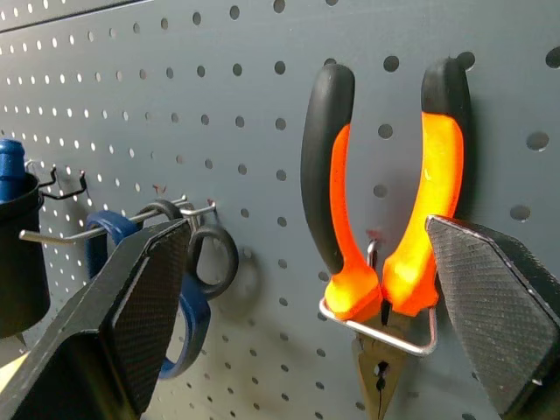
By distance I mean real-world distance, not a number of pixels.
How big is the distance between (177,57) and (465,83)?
150 millimetres

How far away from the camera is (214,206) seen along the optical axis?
0.21 m

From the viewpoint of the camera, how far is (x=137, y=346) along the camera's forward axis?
2.62 inches

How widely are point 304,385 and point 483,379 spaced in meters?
0.16

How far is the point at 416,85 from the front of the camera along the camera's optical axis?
0.13 metres

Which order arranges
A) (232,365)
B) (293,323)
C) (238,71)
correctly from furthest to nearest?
(232,365) → (293,323) → (238,71)

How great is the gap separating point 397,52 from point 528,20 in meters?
0.04

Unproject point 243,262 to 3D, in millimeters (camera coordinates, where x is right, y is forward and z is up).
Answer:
(-19, 212, -34)

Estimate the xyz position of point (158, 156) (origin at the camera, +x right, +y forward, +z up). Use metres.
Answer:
(-0.077, 0.230, 0.034)

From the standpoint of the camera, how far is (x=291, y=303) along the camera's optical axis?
0.20 m

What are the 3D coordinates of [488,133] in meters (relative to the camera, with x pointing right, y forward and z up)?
(0.077, 0.123, 0.027)

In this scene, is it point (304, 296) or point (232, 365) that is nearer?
point (304, 296)

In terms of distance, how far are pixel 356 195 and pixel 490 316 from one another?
0.293 feet

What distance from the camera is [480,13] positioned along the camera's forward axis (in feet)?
0.38

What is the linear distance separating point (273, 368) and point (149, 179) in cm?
15.5

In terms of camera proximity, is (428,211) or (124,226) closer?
(428,211)

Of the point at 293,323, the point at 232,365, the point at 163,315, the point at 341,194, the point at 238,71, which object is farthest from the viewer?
the point at 232,365

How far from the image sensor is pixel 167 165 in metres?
0.23

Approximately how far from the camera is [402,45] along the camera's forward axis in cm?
13.0

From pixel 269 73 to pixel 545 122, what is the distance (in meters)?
0.11

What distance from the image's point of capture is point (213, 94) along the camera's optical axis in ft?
0.62

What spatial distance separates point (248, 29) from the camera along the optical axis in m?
0.16
